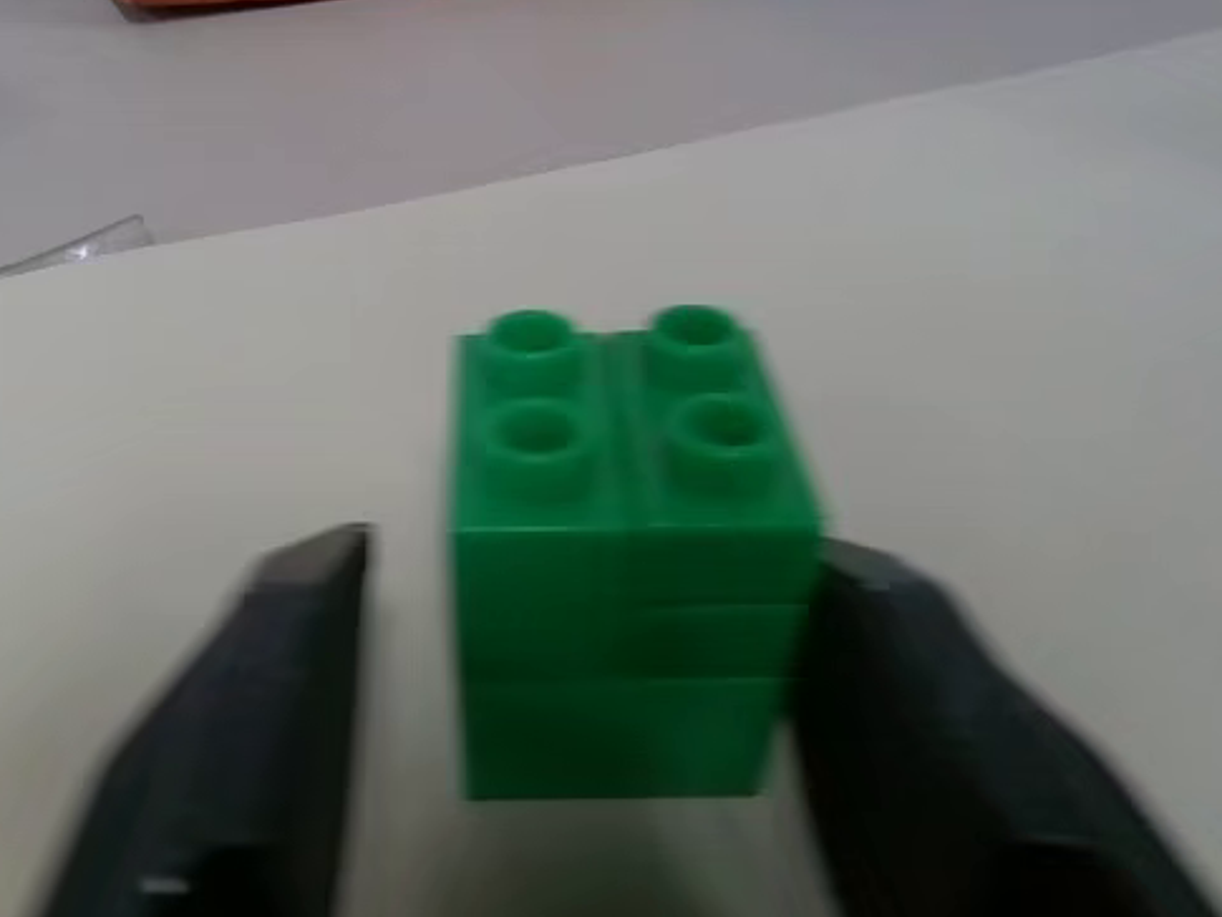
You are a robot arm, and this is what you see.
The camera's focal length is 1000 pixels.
### How long is the green cube in actual size? Use cm. Digits only.
4.5

### I'd like to know the width of the green cube. Use cm. Digits only.
3.0

### Find the depth of the green cube. Use cm. Digits only.
7.9

